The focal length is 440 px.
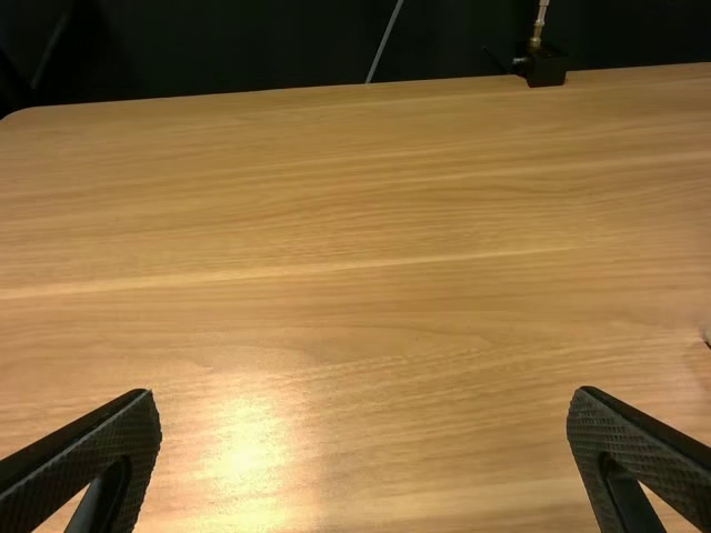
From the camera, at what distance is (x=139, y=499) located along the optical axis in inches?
2.87

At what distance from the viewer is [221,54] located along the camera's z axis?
1.874ft

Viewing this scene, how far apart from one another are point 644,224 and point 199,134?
1.441ft

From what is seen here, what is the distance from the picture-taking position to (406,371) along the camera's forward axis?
9.70 inches

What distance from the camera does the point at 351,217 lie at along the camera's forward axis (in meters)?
0.36

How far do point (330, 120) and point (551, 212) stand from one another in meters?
0.27

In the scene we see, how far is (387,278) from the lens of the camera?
0.30 meters

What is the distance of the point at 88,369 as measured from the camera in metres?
0.26

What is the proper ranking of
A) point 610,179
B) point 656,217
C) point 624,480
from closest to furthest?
point 624,480, point 656,217, point 610,179

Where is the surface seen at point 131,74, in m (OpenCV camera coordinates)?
(-0.305, -0.254, 0.576)

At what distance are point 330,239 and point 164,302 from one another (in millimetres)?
126

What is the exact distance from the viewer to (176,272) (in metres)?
0.32

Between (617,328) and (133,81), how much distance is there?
0.63 m

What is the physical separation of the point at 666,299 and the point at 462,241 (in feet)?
0.45

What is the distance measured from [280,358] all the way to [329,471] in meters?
0.07

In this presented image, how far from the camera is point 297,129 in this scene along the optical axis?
18.90 inches

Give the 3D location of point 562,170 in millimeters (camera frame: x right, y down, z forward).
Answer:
(188, -87, 399)

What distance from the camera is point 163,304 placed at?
29.1 centimetres

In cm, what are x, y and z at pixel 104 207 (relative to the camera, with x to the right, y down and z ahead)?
(-22.5, -5.1, 38.1)

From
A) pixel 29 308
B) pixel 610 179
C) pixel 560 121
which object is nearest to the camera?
pixel 29 308

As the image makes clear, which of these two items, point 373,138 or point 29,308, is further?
point 373,138

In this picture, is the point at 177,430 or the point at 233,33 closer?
the point at 177,430

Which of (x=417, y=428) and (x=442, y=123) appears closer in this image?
(x=417, y=428)
